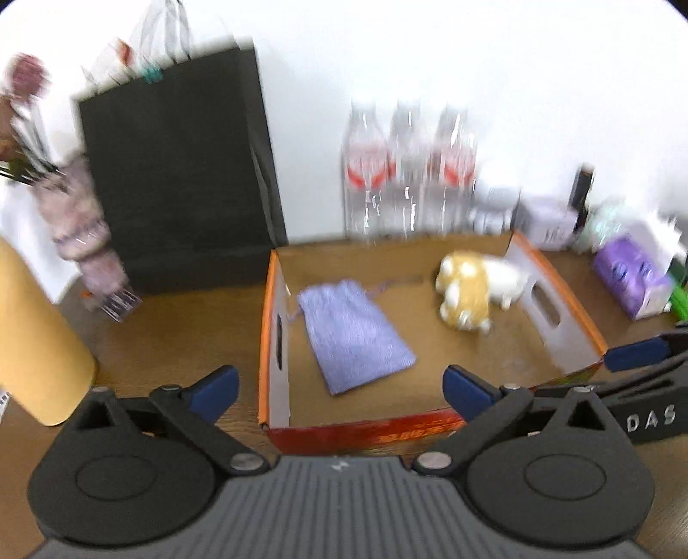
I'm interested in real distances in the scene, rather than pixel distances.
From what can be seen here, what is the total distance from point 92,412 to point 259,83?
0.435 meters

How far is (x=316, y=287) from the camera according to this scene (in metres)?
0.402

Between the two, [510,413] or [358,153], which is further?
[358,153]

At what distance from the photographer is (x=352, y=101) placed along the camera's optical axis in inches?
15.71

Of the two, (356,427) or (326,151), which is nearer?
(356,427)

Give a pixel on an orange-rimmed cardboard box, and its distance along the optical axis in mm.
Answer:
[267,327], 290 mm

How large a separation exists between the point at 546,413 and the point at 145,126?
0.434 metres

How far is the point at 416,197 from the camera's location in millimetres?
455

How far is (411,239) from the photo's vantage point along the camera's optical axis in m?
0.396

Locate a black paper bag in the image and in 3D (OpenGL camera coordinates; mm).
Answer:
(181, 172), at (-194, 141, -337)

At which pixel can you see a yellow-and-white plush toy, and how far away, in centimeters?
[469,284], 34.9 centimeters

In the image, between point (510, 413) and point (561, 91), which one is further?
point (561, 91)

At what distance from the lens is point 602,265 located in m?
0.408

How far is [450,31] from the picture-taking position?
0.327m

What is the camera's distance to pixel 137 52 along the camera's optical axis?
26.7 centimetres

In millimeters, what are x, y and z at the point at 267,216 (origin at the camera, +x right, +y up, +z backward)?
(-93, 92, -389)

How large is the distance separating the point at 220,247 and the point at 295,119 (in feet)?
0.686

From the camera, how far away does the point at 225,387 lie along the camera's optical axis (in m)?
0.124

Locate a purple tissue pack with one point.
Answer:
(632, 275)

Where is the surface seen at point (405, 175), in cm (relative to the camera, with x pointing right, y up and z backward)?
(9.0, 16.0, -42.9)

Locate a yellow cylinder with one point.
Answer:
(35, 344)

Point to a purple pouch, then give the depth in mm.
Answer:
(353, 331), 361 mm

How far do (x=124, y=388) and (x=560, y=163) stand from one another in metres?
0.779
